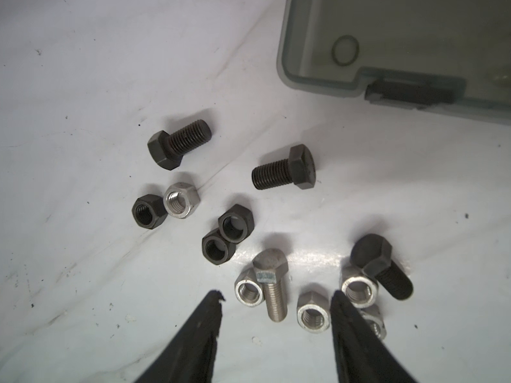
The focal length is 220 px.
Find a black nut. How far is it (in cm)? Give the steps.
Location: (235, 220)
Endpoints: (222, 236), (251, 211)
Size in pixels = √((251 - 222)² + (236 - 211)²) = 38 px
Real size ≈ 2.8 cm
Depth = focal length × real size / size in pixels = 220 × 2.8 / 38 = 16.2 cm
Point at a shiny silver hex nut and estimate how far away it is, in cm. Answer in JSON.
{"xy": [248, 289], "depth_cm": 17.4}
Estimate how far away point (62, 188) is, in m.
0.21
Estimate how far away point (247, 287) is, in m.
0.17
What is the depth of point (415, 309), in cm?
15.3
